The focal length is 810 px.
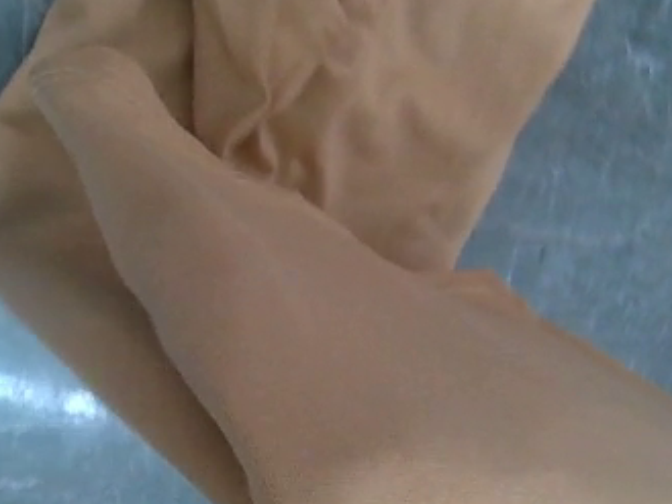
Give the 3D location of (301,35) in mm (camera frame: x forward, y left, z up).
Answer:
(255, 11, 67)

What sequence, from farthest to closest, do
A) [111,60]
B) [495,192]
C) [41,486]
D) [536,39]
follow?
[495,192] > [536,39] > [41,486] > [111,60]

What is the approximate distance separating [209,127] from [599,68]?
20.7 centimetres

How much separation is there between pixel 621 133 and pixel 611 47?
0.046m

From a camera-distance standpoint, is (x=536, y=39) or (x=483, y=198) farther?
(x=483, y=198)

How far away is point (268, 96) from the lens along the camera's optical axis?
25.7 cm

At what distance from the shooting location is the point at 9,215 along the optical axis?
0.731ft

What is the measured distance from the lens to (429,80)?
0.310 m

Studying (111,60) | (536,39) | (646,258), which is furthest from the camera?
(646,258)

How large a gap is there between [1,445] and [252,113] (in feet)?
0.482

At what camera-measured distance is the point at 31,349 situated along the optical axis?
27.1 centimetres

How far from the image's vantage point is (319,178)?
29.3 cm

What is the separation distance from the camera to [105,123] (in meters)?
0.166

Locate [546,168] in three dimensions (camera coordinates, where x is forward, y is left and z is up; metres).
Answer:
(0.386, -0.098, 0.039)

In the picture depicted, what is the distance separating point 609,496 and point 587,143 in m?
0.265

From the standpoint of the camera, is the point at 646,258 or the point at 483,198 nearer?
the point at 483,198

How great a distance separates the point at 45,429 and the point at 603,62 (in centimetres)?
29.1

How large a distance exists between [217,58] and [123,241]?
126mm

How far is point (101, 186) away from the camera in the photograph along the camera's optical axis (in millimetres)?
149

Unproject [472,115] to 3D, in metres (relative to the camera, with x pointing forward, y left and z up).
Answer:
(0.325, -0.054, 0.054)

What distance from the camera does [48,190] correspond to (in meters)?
0.224

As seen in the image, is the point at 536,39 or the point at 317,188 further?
the point at 536,39

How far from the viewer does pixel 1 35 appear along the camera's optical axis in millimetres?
233
